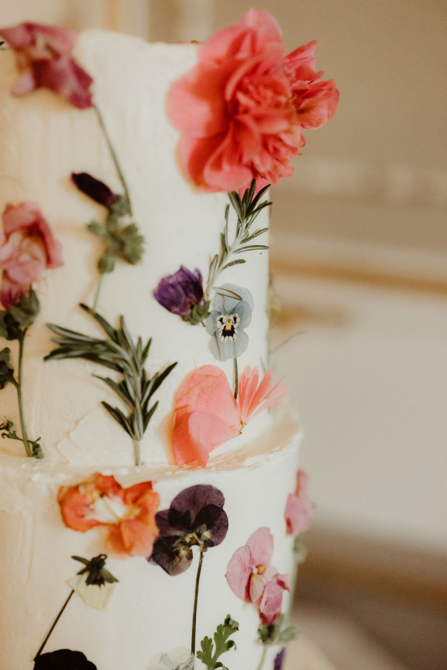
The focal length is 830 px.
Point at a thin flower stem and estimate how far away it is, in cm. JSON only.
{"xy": [21, 398], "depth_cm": 26.6}
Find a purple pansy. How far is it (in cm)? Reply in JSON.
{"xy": [189, 527], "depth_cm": 26.4}
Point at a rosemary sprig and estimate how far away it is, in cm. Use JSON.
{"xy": [122, 364], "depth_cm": 25.9}
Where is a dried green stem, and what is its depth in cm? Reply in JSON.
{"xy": [195, 607], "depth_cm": 27.0}
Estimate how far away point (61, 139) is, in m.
0.250
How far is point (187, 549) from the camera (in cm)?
26.5
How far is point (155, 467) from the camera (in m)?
0.268
